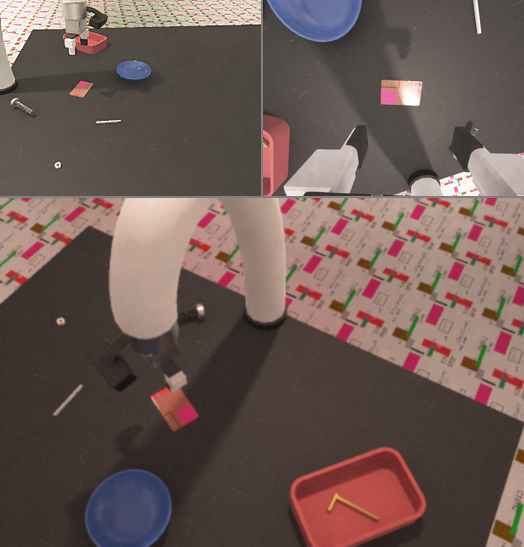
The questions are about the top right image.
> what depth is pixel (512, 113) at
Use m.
0.272 metres
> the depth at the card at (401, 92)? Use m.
0.241 metres
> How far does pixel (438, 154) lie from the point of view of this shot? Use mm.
302 millimetres
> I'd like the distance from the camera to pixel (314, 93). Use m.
0.234 metres
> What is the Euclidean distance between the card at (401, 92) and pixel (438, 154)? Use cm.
20.3 centimetres
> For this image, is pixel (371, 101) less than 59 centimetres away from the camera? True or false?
True
